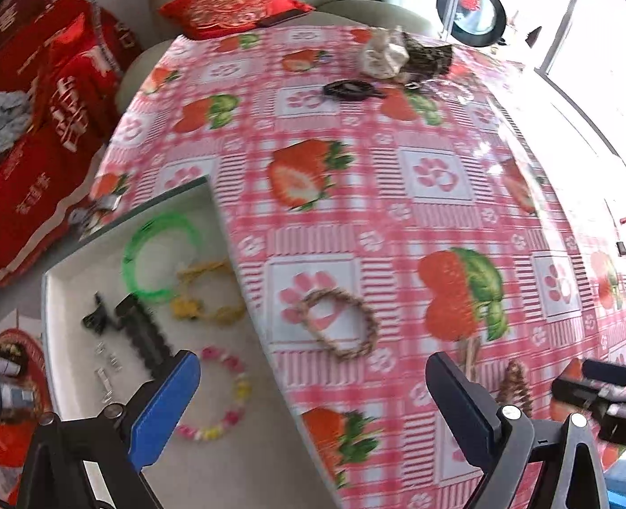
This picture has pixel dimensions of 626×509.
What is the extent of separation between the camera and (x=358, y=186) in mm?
242

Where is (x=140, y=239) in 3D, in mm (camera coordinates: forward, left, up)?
(215, 156, 17)

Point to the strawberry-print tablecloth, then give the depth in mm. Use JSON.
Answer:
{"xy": [398, 200], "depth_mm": 236}

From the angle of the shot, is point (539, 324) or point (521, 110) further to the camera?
point (521, 110)

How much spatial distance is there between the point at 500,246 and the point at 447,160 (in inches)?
4.17

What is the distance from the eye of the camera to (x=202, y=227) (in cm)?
21.8

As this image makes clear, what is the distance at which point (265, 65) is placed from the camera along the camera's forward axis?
349 mm

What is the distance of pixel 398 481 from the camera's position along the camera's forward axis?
5.67 inches

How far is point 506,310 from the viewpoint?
0.192 metres

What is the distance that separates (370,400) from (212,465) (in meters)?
0.126

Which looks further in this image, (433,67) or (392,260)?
(433,67)

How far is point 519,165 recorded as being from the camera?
0.855ft

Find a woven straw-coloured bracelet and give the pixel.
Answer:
[338, 323]

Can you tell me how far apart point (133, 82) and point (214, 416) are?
763 mm

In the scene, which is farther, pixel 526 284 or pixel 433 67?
pixel 433 67

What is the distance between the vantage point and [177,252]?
0.213 meters

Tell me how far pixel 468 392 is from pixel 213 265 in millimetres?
185

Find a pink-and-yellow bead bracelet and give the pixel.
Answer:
[224, 397]

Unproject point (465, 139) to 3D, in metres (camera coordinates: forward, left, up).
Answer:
(0.274, -0.181, 0.141)

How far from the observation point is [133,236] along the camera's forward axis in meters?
0.215

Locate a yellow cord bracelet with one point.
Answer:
(201, 294)

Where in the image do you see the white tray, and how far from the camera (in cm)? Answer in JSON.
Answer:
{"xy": [85, 281], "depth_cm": 20.7}

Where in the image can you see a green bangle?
[161, 254]
